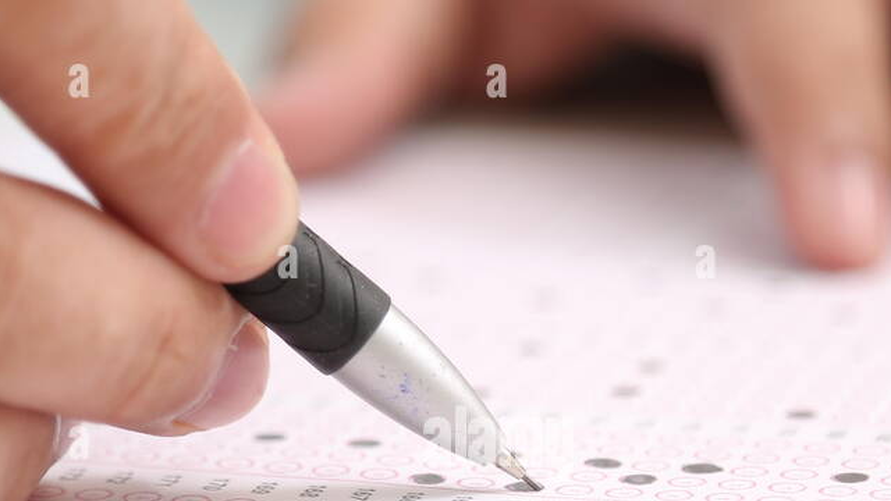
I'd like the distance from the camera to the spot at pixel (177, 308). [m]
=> Around 0.254 meters
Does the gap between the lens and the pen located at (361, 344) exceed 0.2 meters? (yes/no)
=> Yes
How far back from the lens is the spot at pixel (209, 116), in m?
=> Around 0.247 meters
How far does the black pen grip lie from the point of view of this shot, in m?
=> Around 0.260 meters
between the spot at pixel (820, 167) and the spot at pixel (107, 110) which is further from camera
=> The spot at pixel (820, 167)
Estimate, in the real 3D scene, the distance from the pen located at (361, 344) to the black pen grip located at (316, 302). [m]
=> Around 0.007 meters
